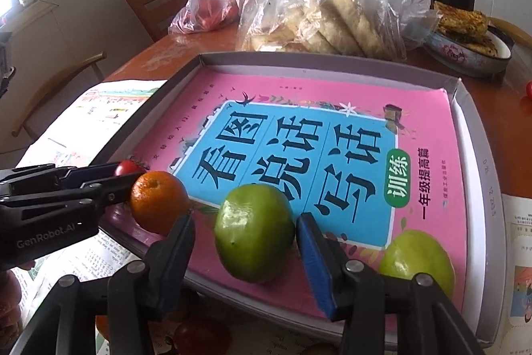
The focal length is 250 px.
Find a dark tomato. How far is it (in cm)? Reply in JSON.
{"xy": [202, 342], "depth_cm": 9.6}
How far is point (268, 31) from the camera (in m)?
0.25
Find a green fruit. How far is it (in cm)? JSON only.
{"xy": [255, 234], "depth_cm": 10.9}
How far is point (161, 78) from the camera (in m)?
0.36
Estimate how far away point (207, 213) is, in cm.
16.7
